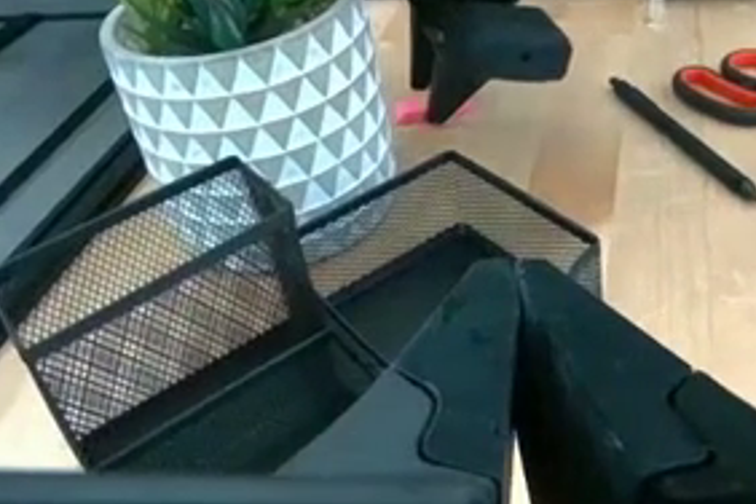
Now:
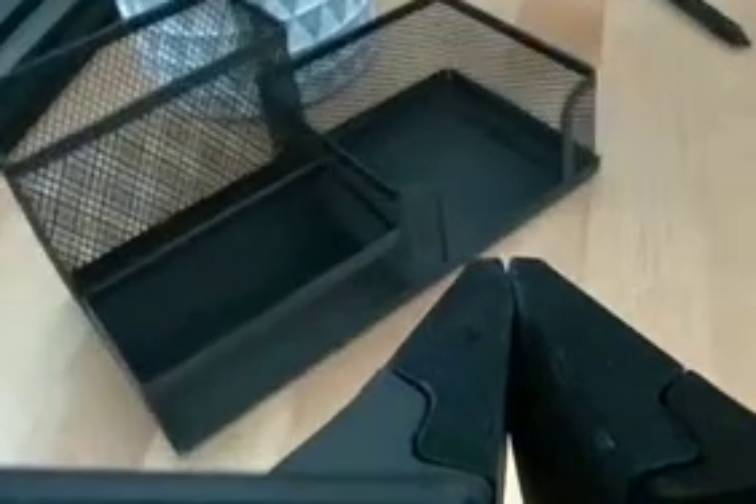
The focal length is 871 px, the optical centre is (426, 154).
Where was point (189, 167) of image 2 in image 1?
[197, 342]
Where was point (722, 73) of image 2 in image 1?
[734, 230]
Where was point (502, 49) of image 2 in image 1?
[512, 210]
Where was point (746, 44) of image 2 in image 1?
out of view
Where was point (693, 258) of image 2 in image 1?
hidden
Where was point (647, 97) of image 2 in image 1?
[658, 255]
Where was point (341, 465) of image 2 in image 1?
on the gripper
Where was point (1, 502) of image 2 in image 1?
on the gripper
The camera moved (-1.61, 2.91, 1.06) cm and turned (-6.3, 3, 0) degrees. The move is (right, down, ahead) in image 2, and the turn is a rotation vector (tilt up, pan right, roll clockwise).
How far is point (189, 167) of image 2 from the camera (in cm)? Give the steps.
In image 1: (197, 342)
Lens distortion: small
With the camera's turn undone = (197, 342) rotated by (6.3, -3, 0) degrees = (152, 246)
Disparity in y = 246 − 167 = 79 px
Pixels from centre = 246 − 154 = 92 px
Depth = (focal length × move down − pixels from centre × move ahead) / disparity = (871 × 2.91 − 92 × 1.06) / 79 = (2534.61 − 97.52) / 79 = 2437.09 / 79 = 30.8 cm
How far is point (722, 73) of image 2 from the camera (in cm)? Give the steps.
In image 1: (734, 230)
Lens distortion: small
With the camera's turn undone = (734, 230) rotated by (6.3, -3, 0) degrees = (683, 134)
Disparity in y = 134 − 73 = 61 px
Pixels from centre = 134 − 154 = -20 px
Depth = (focal length × move down − pixels from centre × move ahead) / disparity = (871 × 2.91 − (-20) × 1.06) / 61 = (2534.61 − (-21.2)) / 61 = 2555.81 / 61 = 41.9 cm
